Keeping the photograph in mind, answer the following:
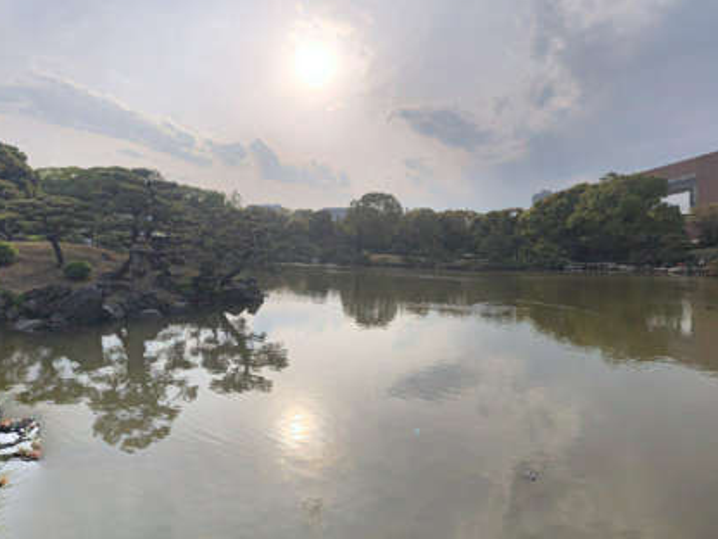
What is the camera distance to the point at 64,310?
46.7 feet

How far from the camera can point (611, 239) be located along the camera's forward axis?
3806cm

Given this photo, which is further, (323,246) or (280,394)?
(323,246)

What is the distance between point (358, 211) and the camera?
53591mm

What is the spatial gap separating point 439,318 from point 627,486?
10972 millimetres

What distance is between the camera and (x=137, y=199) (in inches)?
712

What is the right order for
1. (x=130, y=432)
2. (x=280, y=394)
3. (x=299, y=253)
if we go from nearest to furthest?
(x=130, y=432), (x=280, y=394), (x=299, y=253)

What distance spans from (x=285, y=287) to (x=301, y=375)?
19.1m

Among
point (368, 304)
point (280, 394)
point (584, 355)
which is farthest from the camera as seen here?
point (368, 304)

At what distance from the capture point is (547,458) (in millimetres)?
4890

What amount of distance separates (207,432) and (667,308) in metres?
17.8

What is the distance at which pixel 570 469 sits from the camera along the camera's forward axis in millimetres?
4635

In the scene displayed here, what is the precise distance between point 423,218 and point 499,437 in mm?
46959

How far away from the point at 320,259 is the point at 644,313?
41.6 metres

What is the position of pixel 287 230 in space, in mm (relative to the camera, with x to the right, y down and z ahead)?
(-9461, -5144, 52787)

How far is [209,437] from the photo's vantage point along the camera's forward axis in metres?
5.86

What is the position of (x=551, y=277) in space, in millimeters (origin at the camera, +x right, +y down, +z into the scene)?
(16045, 648, 32519)

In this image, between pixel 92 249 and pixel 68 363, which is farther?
pixel 92 249

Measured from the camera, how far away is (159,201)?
18.9 m

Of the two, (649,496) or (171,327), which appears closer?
(649,496)

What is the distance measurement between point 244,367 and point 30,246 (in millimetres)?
17082

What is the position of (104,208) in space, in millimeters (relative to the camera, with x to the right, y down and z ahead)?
(-11086, -2671, 17617)

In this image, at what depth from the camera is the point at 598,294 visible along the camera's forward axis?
68.3 ft
